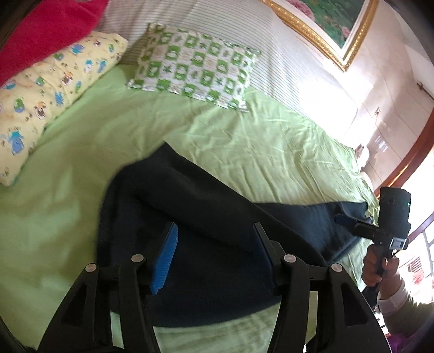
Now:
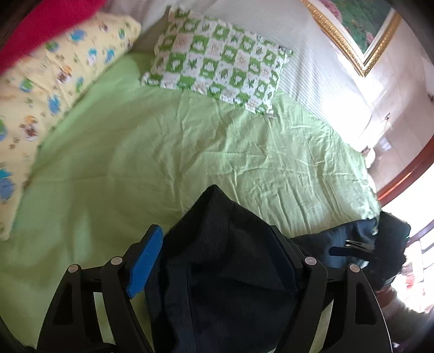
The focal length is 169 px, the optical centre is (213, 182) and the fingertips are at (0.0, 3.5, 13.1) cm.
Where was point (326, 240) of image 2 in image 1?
[300, 212]
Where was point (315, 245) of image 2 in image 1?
[287, 214]
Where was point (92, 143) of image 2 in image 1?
[84, 126]
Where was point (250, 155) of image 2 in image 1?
[215, 138]
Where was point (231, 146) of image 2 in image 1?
[196, 130]
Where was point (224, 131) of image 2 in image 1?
[191, 119]
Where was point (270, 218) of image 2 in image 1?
[229, 184]
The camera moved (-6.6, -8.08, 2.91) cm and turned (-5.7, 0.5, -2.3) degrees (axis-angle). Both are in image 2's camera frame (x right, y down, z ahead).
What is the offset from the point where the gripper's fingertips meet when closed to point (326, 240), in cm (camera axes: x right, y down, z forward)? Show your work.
Match in image 1: (300, 212)
Lens distortion: too large to triangulate
Depth by eye ≈ 25.5 cm
Right of the camera ≈ 21.7 cm
Down from the camera ≈ 11.0 cm
Offset = (right, down, depth) − fingertips = (21.7, 11.0, 25.5) − (0.0, 3.5, 13.1) = (21.7, 7.5, 12.4) cm
If I closed now, would that point be between the fingertips? no
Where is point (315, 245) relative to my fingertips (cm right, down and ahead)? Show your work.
Match in image 1: (287, 214)
Lens distortion: too large to triangulate
Depth by eye ≈ 23.9 cm
Right of the camera ≈ 17.9 cm
Down from the camera ≈ 10.9 cm
Offset = (right, down, depth) − fingertips = (17.9, 10.9, 23.9) − (0.0, 3.5, 13.1) = (17.9, 7.4, 10.8) cm
If I closed now, would that point be between the fingertips? no
